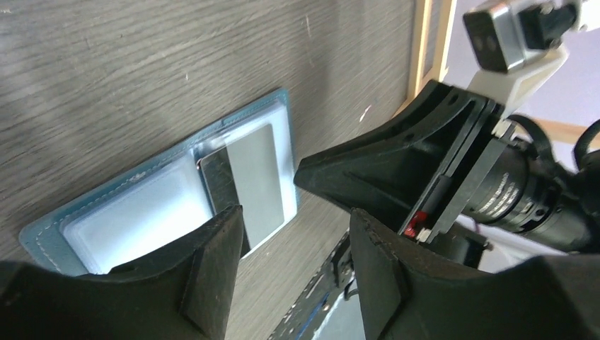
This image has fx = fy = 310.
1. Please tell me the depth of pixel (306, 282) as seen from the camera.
13.6 inches.
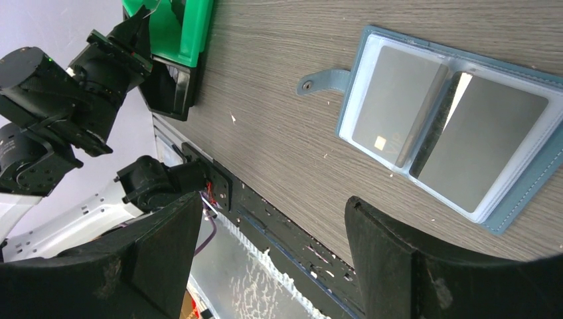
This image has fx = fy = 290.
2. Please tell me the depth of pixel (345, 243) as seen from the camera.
12.8 inches.
